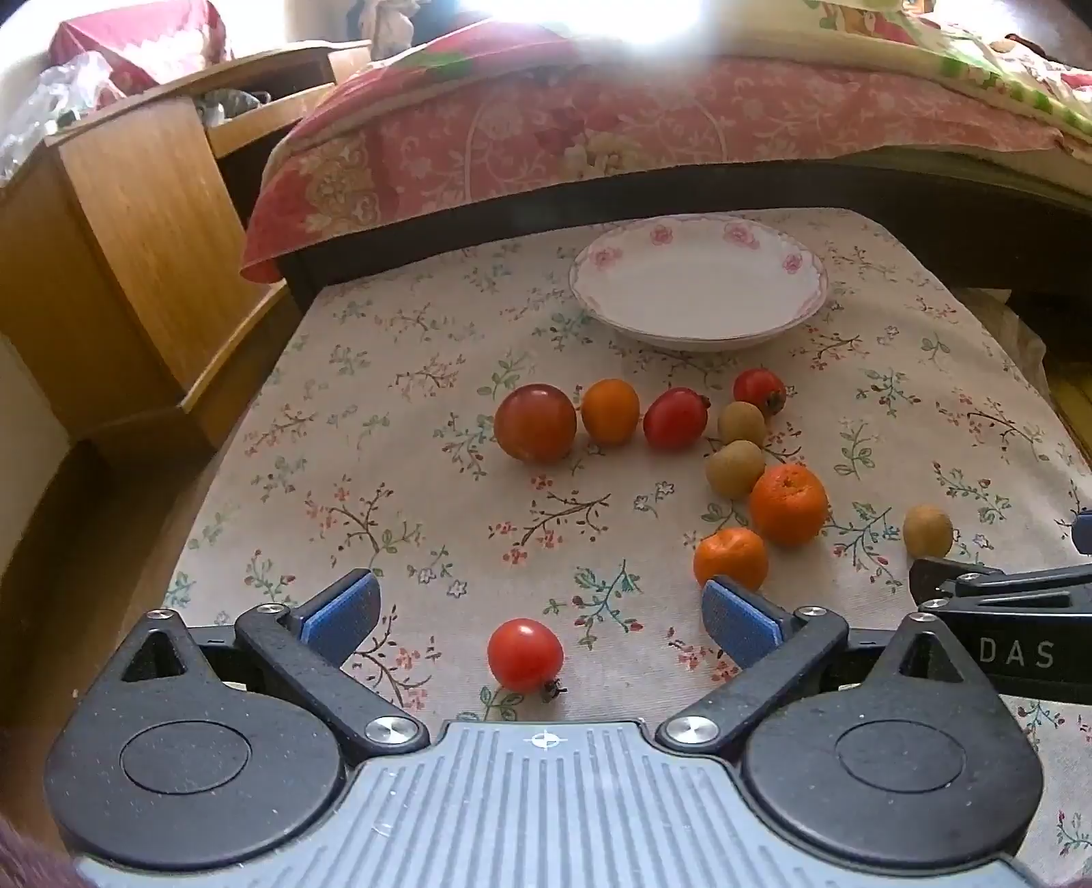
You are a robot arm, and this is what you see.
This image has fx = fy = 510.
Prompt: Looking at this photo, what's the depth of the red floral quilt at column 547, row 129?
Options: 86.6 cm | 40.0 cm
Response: 40.0 cm

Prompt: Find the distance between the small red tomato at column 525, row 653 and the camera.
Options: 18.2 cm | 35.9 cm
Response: 18.2 cm

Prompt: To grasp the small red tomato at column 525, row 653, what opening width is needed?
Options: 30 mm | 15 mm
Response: 30 mm

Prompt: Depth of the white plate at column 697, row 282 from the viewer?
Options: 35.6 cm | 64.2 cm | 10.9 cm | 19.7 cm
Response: 35.6 cm

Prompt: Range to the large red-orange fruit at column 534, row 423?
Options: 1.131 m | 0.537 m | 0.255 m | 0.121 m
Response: 0.255 m

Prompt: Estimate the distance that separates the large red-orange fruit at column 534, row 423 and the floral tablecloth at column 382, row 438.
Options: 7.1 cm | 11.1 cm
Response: 11.1 cm

